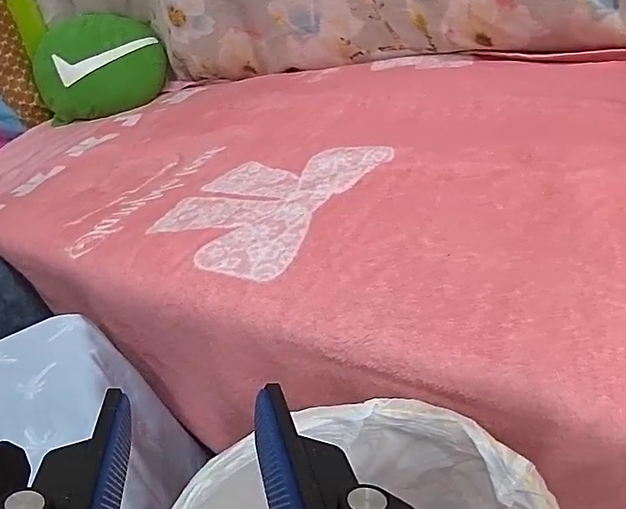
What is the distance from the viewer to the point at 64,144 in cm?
104.1

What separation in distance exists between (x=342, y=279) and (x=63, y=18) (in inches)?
48.22

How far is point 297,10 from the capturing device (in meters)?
0.979

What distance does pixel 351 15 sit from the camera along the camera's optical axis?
935mm

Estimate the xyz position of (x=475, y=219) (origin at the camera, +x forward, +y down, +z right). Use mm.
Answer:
(466, -33, 153)

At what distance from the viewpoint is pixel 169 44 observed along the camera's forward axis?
47.30 inches

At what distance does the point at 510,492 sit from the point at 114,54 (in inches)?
50.17

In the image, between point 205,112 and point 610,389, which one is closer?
point 610,389

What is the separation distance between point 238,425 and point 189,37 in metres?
0.969

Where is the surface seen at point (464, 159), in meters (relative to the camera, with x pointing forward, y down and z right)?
(0.563, -0.106, 0.173)

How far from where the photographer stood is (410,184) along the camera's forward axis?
545mm

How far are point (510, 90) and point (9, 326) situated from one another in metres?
0.924

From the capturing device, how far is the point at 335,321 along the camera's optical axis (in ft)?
1.310

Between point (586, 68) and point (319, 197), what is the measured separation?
0.515 m

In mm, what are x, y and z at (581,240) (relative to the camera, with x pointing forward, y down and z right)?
(404, -14, 233)

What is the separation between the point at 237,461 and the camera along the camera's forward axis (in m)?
0.331

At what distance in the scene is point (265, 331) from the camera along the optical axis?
0.427m

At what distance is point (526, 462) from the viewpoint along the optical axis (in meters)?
0.284

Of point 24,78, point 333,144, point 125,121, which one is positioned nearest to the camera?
point 333,144

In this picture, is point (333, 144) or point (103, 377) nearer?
point (103, 377)

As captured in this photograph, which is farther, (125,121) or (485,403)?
(125,121)

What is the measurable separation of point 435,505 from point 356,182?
345mm

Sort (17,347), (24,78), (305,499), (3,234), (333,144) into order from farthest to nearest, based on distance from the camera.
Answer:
(24,78) → (3,234) → (333,144) → (17,347) → (305,499)
